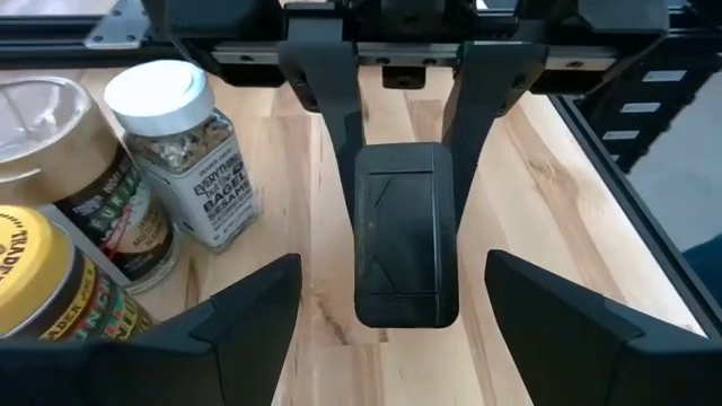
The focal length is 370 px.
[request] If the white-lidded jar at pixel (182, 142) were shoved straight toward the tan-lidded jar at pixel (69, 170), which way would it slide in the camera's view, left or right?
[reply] left
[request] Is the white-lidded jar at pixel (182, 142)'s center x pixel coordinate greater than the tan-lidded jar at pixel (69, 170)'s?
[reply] yes
